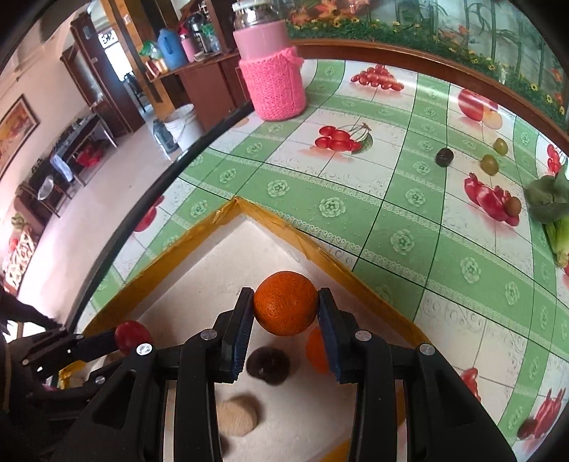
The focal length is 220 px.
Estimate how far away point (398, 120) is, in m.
0.24
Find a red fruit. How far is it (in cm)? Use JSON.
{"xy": [131, 334], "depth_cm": 11.5}
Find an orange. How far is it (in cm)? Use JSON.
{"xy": [285, 302], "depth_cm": 10.1}
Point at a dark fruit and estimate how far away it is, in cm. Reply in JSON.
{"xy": [267, 363], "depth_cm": 11.4}
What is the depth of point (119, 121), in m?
2.38
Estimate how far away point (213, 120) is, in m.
1.35
